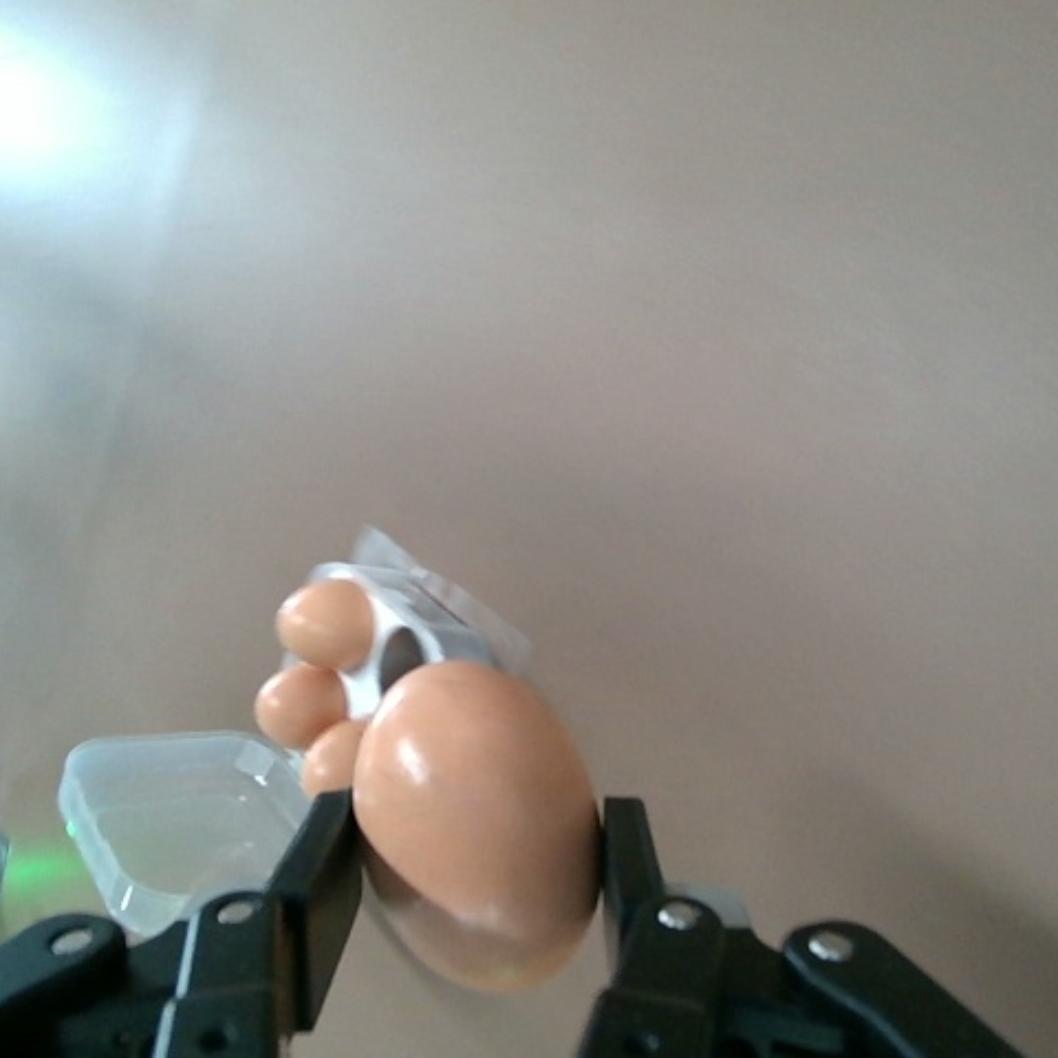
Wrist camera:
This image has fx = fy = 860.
[INFO] the small tan-orange oval egg @ (x=474, y=794) z-depth: 14.7 centimetres
[INFO] the small tan-orange oval egg @ (x=474, y=794) span across: 4.1 centimetres
[INFO] the small tan-orange oval egg @ (x=474, y=794) tip-to-tip length: 6.0 centimetres
